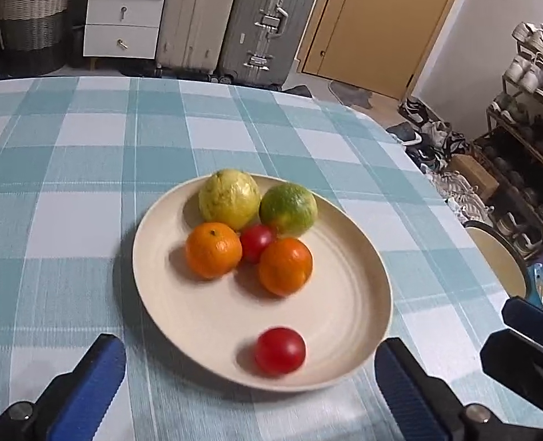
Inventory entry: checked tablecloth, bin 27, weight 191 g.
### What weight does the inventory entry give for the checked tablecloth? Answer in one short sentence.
The entry gives a weight of 191 g.

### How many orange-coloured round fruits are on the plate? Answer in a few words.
Two orange fruits.

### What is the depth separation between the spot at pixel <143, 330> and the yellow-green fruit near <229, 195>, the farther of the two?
The depth of the yellow-green fruit near <229, 195> minus the depth of the spot at pixel <143, 330> comes out to 63 millimetres.

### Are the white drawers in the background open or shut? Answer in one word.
Shut

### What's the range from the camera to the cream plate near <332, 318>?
The camera's distance to the cream plate near <332, 318> comes out to 301 millimetres.

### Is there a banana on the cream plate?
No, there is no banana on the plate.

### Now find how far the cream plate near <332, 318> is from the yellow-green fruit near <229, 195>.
The estimated distance from the cream plate near <332, 318> to the yellow-green fruit near <229, 195> is 143 millimetres.

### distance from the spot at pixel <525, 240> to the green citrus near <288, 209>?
The Euclidean distance from the spot at pixel <525, 240> to the green citrus near <288, 209> measures 1847 millimetres.

